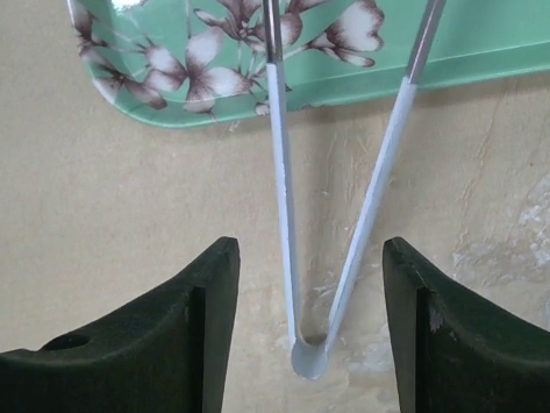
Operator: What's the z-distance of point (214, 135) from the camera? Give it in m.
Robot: Around 0.246 metres.
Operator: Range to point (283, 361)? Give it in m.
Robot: Around 0.265 metres.
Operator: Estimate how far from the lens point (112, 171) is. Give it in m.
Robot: Around 0.262 metres.
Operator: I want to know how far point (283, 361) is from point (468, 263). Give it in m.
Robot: Around 0.107 metres.
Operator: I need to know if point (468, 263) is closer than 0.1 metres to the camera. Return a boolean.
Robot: False
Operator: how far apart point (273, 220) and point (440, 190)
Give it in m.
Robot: Around 0.081 metres.
